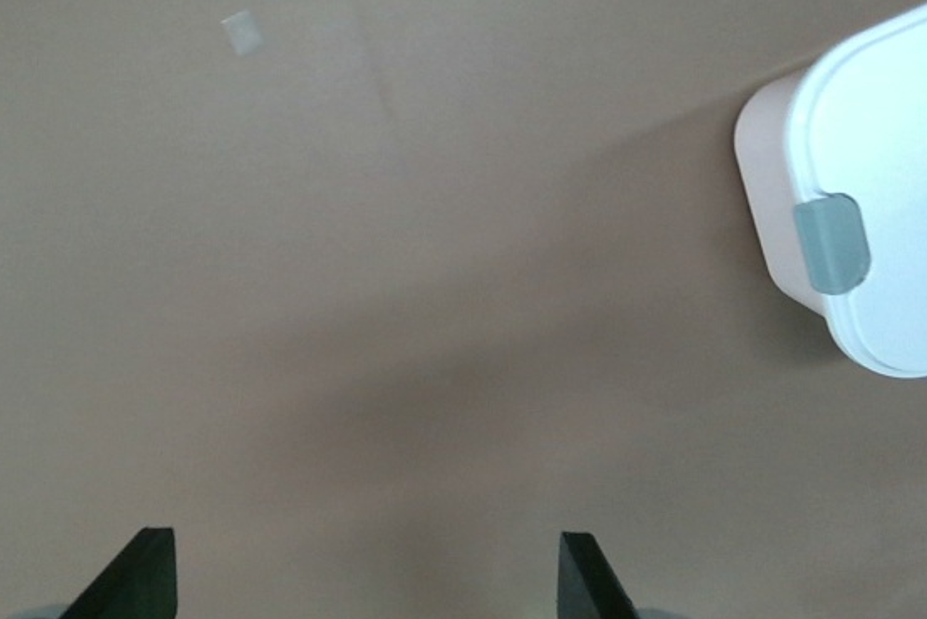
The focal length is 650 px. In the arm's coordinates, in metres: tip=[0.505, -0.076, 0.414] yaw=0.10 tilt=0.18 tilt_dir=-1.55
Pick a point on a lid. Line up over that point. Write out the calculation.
Lid: pixel (865, 113)
Going straight down, the gripper lands at: (404, 244)
Gap right in the picture ≈ 0.292 m
Gap up in the picture ≈ 0.104 m
Picture right, in the arm's axes = (cos(yaw), sin(yaw)) = (cos(0.10), sin(0.10)) = (0.995, 0.100)
Picture up, in the arm's axes = (-sin(yaw), cos(yaw)) = (-0.100, 0.995)
Move = gap right * picture right + gap up * picture up = 0.292 * (0.995, 0.100) + 0.104 * (-0.100, 0.995) = (0.280, 0.133) m
Goal = tip + move = (0.505, -0.076) + (0.280, 0.133) = (0.785, 0.057) m
Distance to move = sqrt(0.280^2 + 0.133^2) = 0.310 m
Lined up before the move (within 0.02 m)? 0.310 >= 0.02, so no
